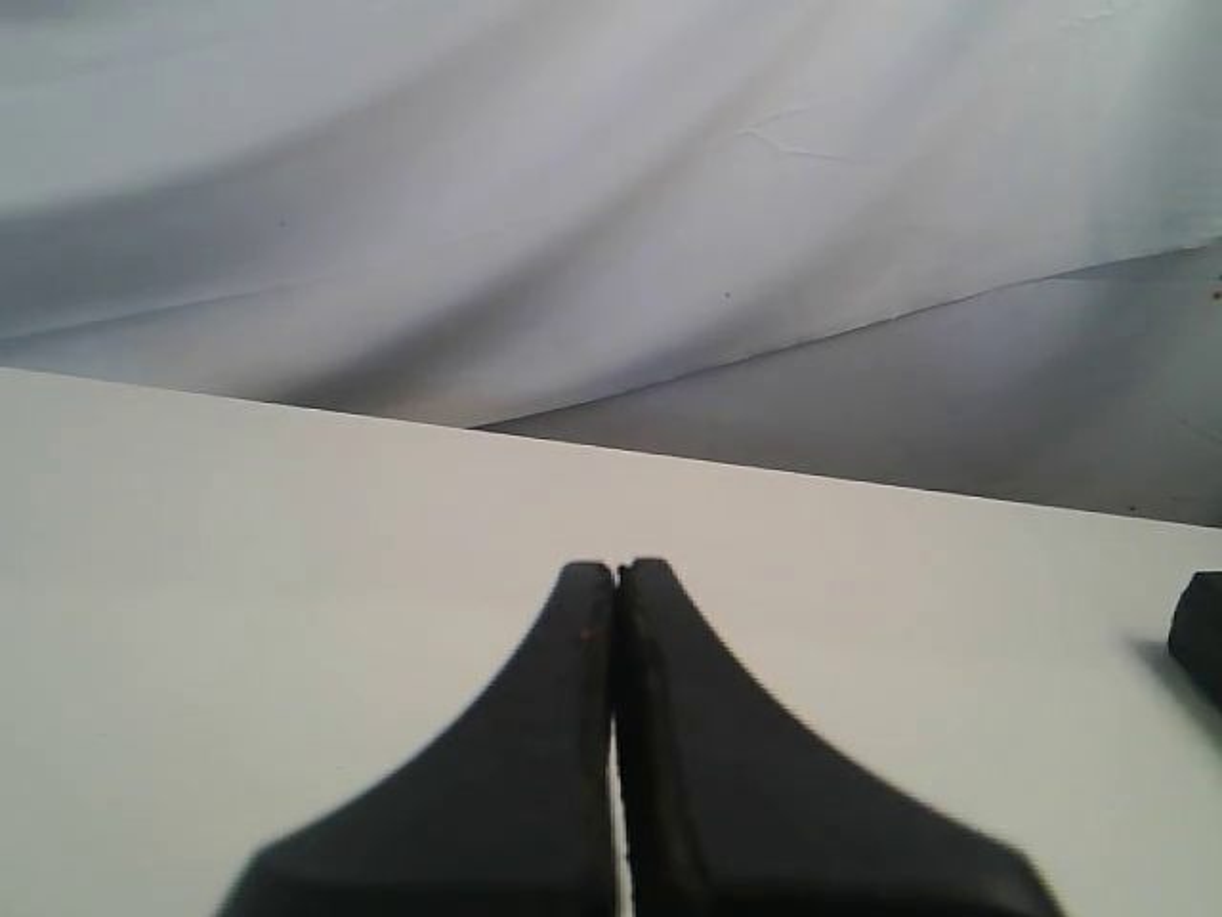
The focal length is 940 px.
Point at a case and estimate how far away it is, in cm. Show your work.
Position in the image: (1205, 642)
Edges: (1194, 574), (1194, 686)
Size in the image = 686 − 574 = 112 px
Actual size ≈ 6.3 cm
Depth = focal length × actual size ÷ size in the image = 940 × 6.3 ÷ 112 = 52.9 cm
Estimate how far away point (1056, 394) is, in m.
0.947
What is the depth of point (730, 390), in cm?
92.7
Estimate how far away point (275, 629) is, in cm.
44.8
